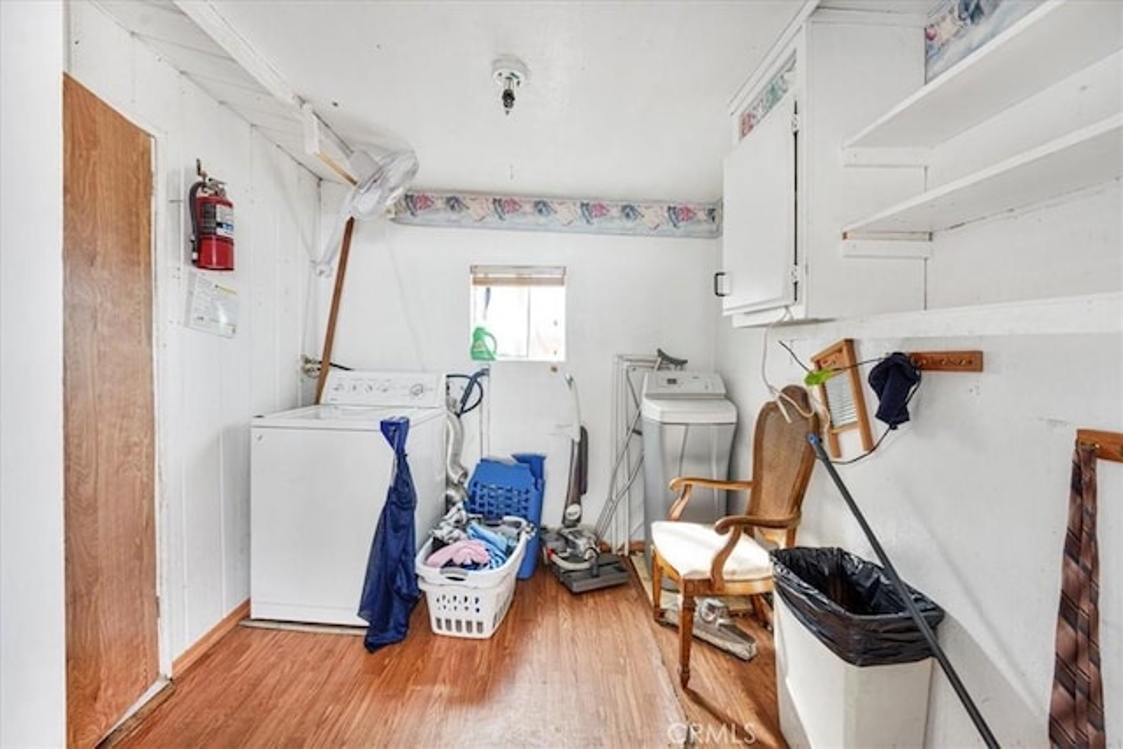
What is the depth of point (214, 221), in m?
1.717
